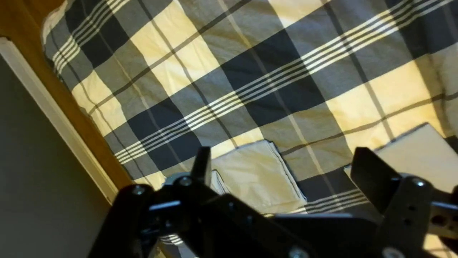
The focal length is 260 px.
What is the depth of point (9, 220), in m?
1.32
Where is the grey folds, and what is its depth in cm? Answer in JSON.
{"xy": [254, 175], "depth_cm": 64.9}
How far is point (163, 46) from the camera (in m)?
0.59
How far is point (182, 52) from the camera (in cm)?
57.7
